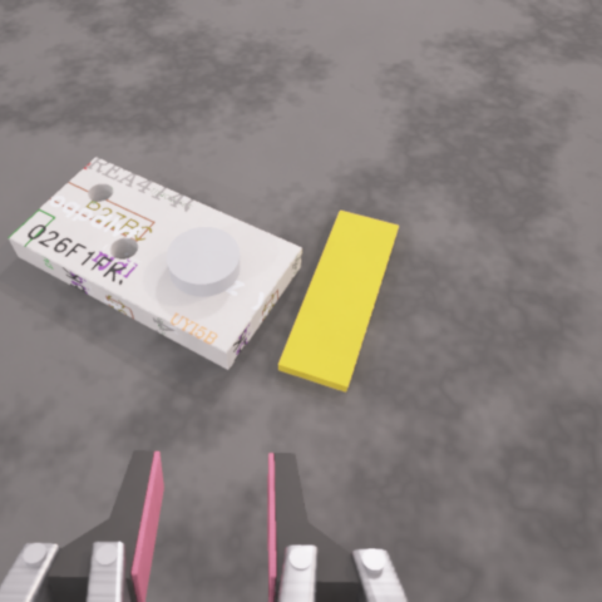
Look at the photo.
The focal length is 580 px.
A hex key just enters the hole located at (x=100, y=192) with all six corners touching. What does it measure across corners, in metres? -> 0.013
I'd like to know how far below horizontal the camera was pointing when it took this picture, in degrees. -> 55
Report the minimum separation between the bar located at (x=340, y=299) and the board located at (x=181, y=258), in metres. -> 0.009
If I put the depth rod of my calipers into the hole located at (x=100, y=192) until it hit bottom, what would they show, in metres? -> 0.010
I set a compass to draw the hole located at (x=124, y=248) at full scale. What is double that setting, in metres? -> 0.013
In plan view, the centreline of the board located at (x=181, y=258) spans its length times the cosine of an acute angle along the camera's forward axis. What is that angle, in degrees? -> 66
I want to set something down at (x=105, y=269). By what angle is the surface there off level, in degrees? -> 0
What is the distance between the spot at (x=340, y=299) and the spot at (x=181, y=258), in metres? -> 0.074
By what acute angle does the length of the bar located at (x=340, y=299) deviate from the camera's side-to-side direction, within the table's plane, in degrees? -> 72
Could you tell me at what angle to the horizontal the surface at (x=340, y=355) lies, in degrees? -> 0
